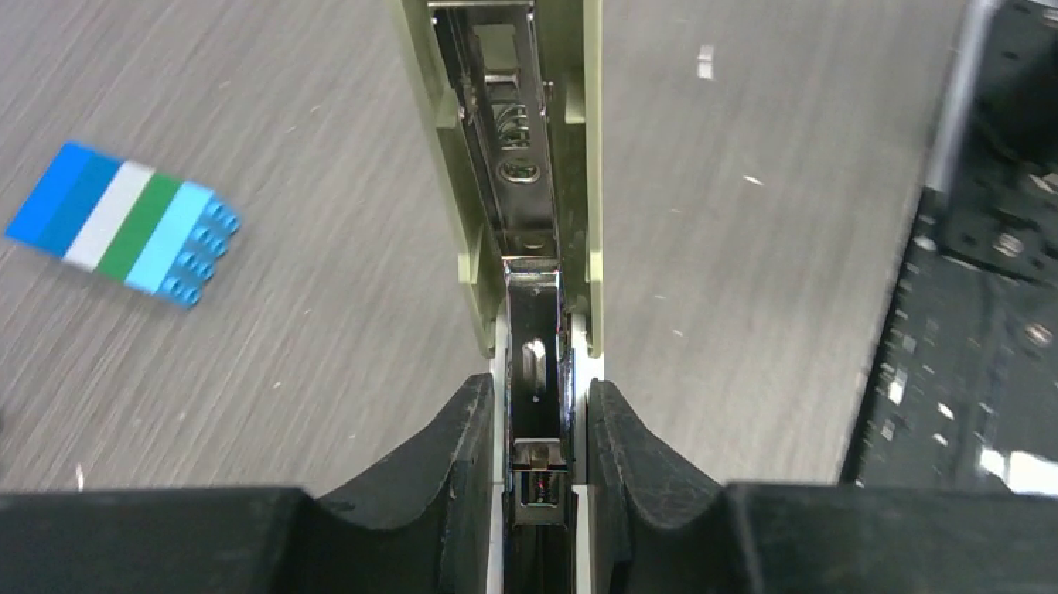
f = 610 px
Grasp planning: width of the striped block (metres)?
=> 0.066
